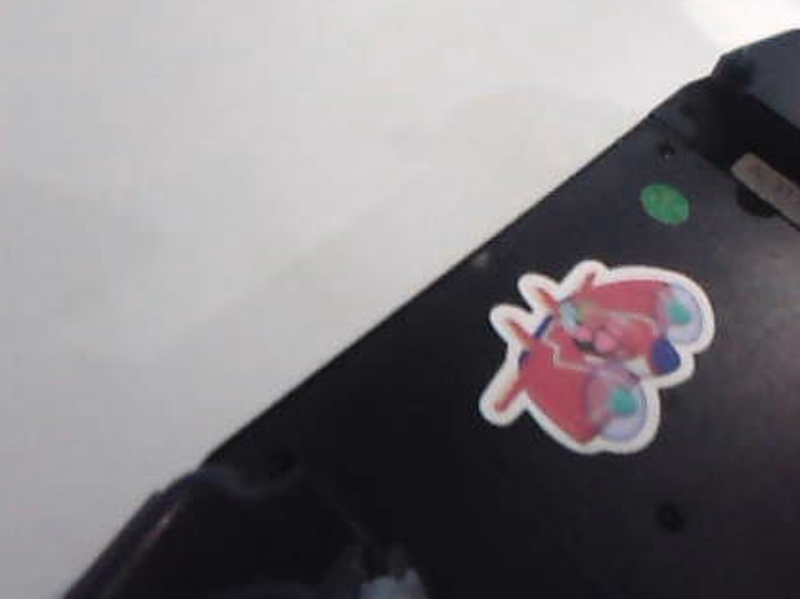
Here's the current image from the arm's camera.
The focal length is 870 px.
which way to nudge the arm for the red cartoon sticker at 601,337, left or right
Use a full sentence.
To line up with the red cartoon sticker at 601,337, the gripper must shift right.
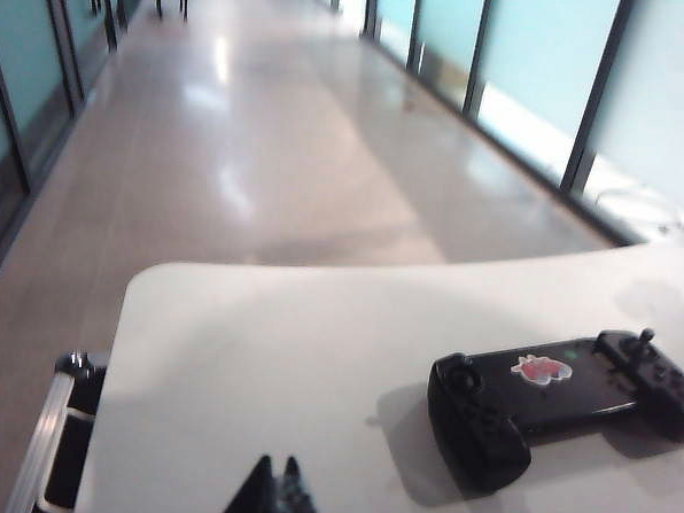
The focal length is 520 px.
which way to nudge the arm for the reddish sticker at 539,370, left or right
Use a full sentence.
To line up with the reddish sticker at 539,370, the gripper must shift right.
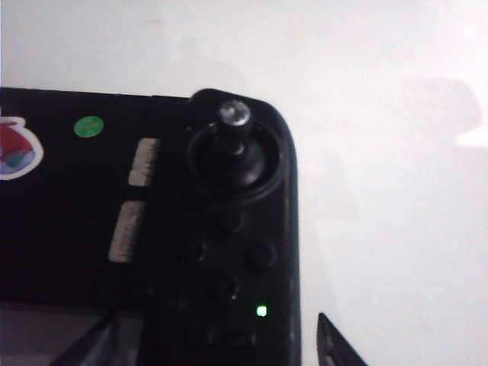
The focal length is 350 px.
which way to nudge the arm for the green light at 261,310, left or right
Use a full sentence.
To line up with the green light at 261,310, the gripper must shift right.
